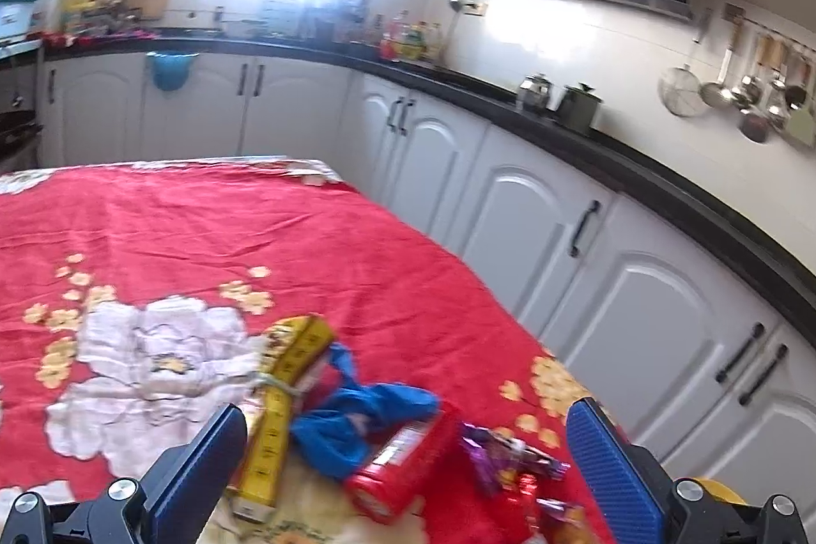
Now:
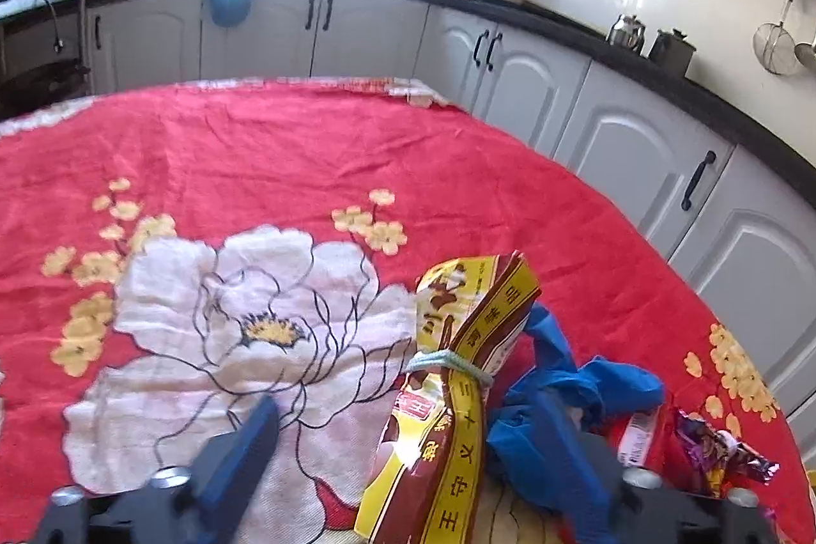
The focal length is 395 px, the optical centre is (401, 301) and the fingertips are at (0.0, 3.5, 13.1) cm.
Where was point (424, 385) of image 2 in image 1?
[255, 395]
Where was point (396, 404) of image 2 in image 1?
[243, 409]
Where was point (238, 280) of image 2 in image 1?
[154, 332]
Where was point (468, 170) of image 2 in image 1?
[333, 246]
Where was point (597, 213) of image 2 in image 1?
[442, 274]
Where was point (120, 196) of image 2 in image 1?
[76, 267]
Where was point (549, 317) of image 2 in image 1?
[346, 354]
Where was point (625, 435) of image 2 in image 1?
[399, 434]
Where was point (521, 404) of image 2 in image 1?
[319, 409]
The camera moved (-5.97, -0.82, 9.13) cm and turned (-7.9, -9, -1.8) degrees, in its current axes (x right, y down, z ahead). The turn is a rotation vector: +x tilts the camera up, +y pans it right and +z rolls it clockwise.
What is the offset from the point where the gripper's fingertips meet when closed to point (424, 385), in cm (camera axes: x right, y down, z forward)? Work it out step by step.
Same point in image 1: (255, 395)
Lens distortion: too large to triangulate
Estimated depth ≈ 13.8 cm
Right of the camera = (x - centre x) × depth / focal length = (424 - 401) × 13.8 / 395 = 0.8 cm
Down from the camera = (y - centre y) × depth / focal length = (385 - 301) × 13.8 / 395 = 2.9 cm
Offset = (right, down, depth) - fingertips = (0.8, 2.9, 13.8) - (0.0, 3.5, 13.1) = (0.8, -0.6, 0.7) cm
Between the fingers? maybe
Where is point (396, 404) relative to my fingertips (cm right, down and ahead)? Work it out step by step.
Same point in image 1: (243, 409)
Lens distortion: too large to triangulate
Estimated depth ≈ 14.1 cm
Right of the camera = (x - centre x) × depth / focal length = (396 - 401) × 14.1 / 395 = -0.2 cm
Down from the camera = (y - centre y) × depth / focal length = (404 - 301) × 14.1 / 395 = 3.7 cm
Offset = (right, down, depth) - fingertips = (-0.2, 3.7, 14.1) - (0.0, 3.5, 13.1) = (-0.2, 0.2, 1.0) cm
Between the fingers? maybe
